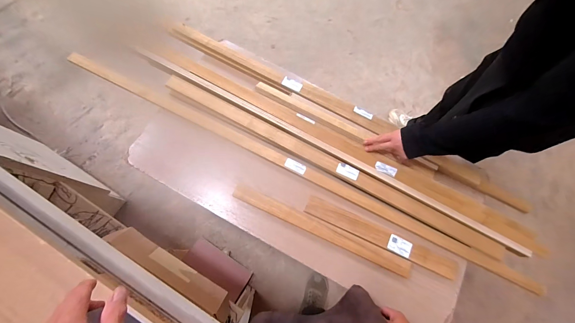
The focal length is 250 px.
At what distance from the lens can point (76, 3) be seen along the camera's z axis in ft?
4.398

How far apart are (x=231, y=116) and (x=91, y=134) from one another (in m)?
0.976

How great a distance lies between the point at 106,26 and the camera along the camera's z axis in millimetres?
1383

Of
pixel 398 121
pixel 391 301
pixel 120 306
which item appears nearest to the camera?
pixel 120 306

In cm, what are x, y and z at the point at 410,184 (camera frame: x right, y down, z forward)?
(34.3, 6.5, 70.6)

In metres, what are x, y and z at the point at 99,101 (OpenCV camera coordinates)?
(-0.954, -0.306, 1.290)

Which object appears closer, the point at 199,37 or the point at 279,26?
the point at 199,37

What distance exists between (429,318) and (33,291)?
792 millimetres

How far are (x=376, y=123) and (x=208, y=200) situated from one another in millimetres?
526

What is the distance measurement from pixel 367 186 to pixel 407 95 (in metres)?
0.934

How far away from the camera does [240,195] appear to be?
679mm

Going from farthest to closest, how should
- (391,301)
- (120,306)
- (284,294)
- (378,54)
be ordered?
(378,54) → (284,294) → (391,301) → (120,306)

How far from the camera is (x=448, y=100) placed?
0.956 metres

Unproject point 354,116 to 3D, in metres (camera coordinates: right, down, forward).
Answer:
(0.195, -0.132, 0.742)

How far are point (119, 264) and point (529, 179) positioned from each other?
1.705 m

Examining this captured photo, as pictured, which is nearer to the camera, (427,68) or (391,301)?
(391,301)

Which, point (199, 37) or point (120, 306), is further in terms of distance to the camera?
point (199, 37)

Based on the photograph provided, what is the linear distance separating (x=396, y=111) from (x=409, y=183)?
0.730 m

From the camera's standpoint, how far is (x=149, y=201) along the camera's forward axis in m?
1.168

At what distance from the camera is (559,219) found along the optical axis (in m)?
1.237

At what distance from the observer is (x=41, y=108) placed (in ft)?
4.082

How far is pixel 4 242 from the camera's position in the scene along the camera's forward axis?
0.390 meters

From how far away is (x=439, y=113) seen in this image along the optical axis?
1014mm
